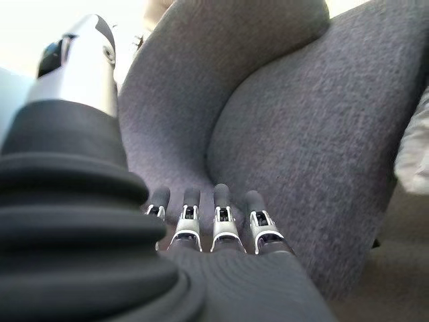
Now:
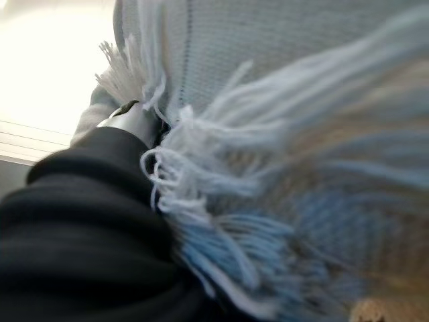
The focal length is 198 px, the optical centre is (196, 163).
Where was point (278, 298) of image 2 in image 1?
out of view
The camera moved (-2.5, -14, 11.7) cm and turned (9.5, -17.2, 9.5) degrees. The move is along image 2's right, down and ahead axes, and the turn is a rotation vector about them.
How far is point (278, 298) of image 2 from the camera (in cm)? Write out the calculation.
Match in image 1: out of view, so can't triangulate
Depth by eye ≈ 5.5 cm
